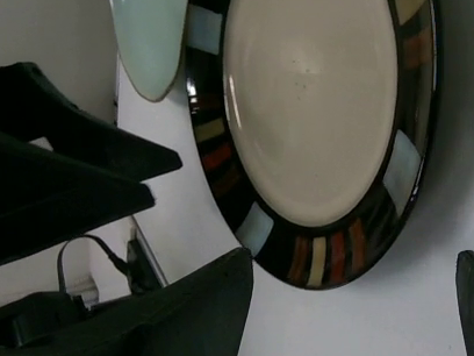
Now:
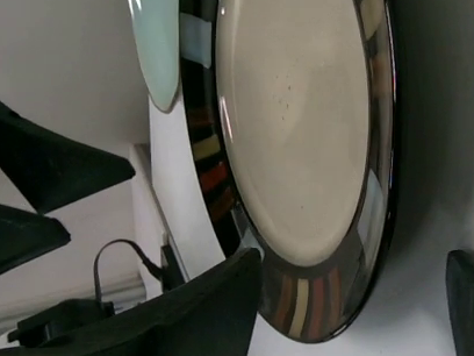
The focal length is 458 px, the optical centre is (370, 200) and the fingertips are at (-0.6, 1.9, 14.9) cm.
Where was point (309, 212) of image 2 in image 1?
[323, 180]
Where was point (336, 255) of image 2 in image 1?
[356, 211]
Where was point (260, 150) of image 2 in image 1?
[270, 128]
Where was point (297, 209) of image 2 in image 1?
[310, 179]
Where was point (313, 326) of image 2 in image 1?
[334, 272]
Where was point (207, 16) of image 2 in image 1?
[218, 8]
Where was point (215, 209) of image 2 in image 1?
[219, 186]
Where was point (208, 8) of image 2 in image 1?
[220, 0]
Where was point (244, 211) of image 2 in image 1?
[250, 184]
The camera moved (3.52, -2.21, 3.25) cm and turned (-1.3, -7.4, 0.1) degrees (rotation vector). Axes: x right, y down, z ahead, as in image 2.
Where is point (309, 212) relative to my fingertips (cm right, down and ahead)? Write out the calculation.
Same point in image 1: (323, 180)
Lens distortion: small
Corrected for the turn = (323, 180) rotated by (1.3, 7.4, -0.1) degrees = (382, 170)
Parallax in x = 382 - 309 = 73 px
Pixels from centre = 382 - 370 = 12 px
Depth = (focal length × move right - pixels from centre × move ahead) / parallax = (458 × 3.52 - 12 × 3.25) / 73 = (1612.16 - 39) / 73 = 1573.16 / 73 = 21.6 cm
Right of the camera = (x - centre x) × depth / focal length = (309 - 370) × 21.6 / 458 = -2.9 cm
Down from the camera = (y - centre y) × depth / focal length = (212 - 200) × 21.6 / 458 = 0.6 cm
Offset = (right, down, depth) - fingertips = (-2.9, 0.6, 21.6) - (-0.6, 1.9, 14.9) = (-2.3, -1.3, 6.7) cm
Between the fingers? no
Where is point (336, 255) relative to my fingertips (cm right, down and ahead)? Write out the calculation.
Same point in image 1: (356, 211)
Lens distortion: small
Corrected for the turn = (356, 211) rotated by (1.3, 7.4, -0.1) degrees = (415, 201)
Parallax in x = 415 - 336 = 79 px
Pixels from centre = 415 - 370 = 45 px
Depth = (focal length × move right - pixels from centre × move ahead) / parallax = (458 × 3.52 - 45 × 3.25) / 79 = (1612.16 - 146.25) / 79 = 1465.91 / 79 = 18.6 cm
Right of the camera = (x - centre x) × depth / focal length = (336 - 370) × 18.6 / 458 = -1.4 cm
Down from the camera = (y - centre y) × depth / focal length = (255 - 200) × 18.6 / 458 = 2.2 cm
Offset = (right, down, depth) - fingertips = (-1.4, 2.2, 18.6) - (-0.6, 1.9, 14.9) = (-0.8, 0.3, 3.7) cm
Between the fingers? no
